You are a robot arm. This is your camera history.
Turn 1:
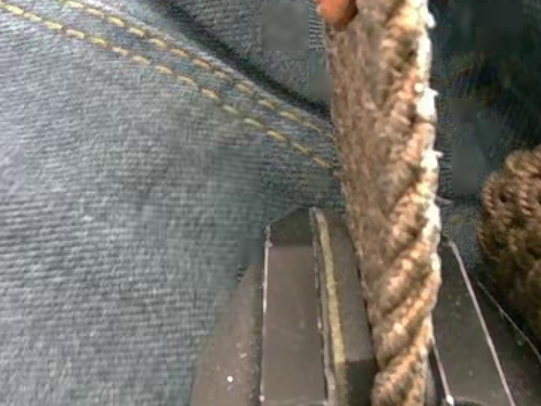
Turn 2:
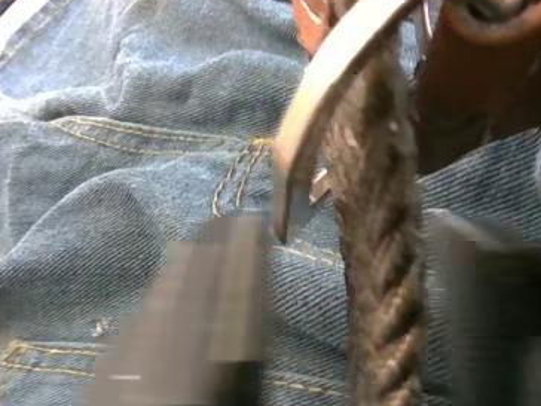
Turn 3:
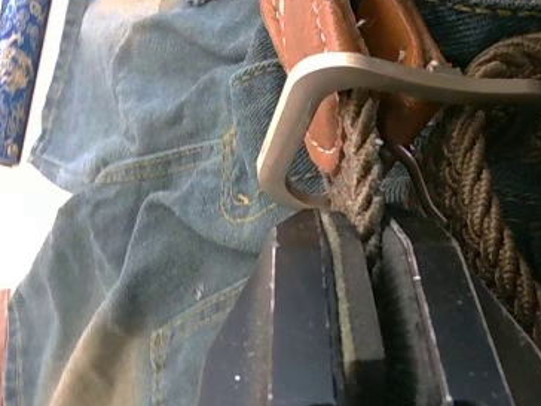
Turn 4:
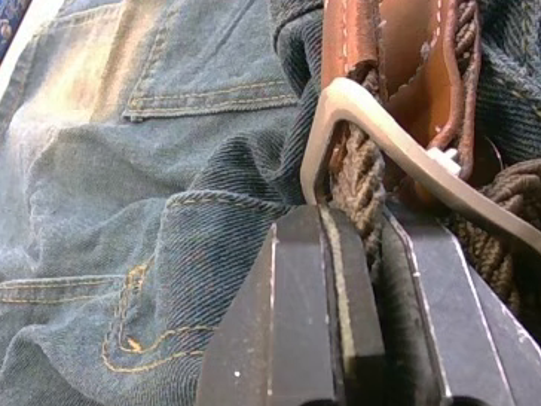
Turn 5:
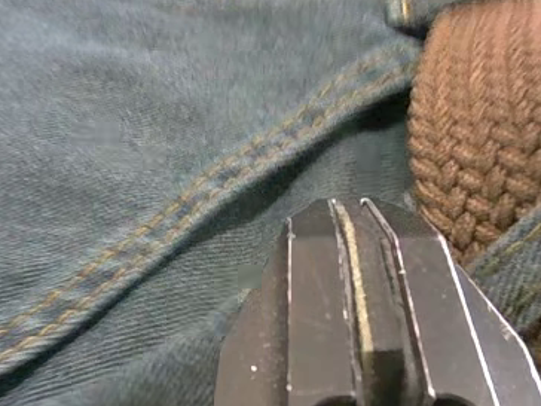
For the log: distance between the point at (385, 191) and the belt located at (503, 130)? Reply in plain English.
Somewhere around 2.4cm.

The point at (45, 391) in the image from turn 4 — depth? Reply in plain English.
Maybe 22.3cm.

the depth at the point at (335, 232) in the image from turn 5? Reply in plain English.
Depth: 7.2cm.

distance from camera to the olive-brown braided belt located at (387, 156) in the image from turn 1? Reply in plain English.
5.7cm.

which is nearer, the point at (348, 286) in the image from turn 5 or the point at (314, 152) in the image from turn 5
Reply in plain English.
The point at (348, 286) in the image from turn 5 is closest.

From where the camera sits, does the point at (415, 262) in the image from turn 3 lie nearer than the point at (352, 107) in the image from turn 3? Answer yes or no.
Yes.

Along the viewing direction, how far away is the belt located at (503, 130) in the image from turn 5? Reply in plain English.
Its depth is about 9.5cm.

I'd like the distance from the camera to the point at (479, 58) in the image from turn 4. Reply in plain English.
9.9cm, roughly.

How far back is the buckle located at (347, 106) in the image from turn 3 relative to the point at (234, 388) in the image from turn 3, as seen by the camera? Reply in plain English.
About 3.1cm further away.

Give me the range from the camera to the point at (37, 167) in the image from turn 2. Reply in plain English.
The depth is 22.9cm.

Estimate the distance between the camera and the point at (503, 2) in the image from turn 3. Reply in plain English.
It's roughly 10.5cm from the lens.

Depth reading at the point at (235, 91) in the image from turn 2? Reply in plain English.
19.4cm, roughly.

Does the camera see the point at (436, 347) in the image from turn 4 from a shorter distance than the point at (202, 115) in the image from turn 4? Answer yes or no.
Yes.

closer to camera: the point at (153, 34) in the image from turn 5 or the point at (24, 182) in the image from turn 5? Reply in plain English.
The closer one is the point at (24, 182) in the image from turn 5.

